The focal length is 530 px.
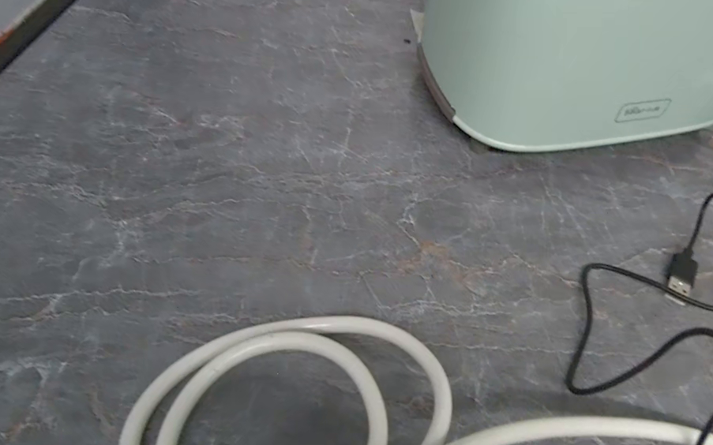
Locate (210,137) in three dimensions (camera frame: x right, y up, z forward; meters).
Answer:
(-0.080, 0.045, 0.323)

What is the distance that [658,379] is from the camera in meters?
0.244

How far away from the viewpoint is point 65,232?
28.0cm

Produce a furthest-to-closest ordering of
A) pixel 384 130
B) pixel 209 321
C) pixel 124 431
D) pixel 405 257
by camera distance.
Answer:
pixel 384 130 > pixel 405 257 > pixel 209 321 > pixel 124 431

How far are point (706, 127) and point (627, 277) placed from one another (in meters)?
0.168

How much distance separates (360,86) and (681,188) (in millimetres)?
224

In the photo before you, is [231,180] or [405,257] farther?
[231,180]

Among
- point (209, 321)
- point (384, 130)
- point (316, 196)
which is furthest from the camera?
point (384, 130)

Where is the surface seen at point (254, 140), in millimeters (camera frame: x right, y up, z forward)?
(-56, 44, 324)

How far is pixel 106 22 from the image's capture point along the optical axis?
0.380m

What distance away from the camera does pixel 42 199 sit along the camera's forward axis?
0.291 metres

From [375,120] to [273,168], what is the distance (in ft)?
0.240

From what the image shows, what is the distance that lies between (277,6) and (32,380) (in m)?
0.280

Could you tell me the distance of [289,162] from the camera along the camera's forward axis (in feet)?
1.035

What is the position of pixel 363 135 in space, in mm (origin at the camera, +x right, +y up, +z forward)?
(7, 50, 333)

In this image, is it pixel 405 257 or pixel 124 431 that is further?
pixel 405 257

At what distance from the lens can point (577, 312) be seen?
0.868ft

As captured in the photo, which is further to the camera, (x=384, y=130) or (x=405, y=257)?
(x=384, y=130)

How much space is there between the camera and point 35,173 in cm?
30.1

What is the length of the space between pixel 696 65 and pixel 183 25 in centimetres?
33.3

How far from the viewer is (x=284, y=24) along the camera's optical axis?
39.6 cm

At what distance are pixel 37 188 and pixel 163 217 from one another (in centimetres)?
6.2

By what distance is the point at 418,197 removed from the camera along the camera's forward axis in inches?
11.99
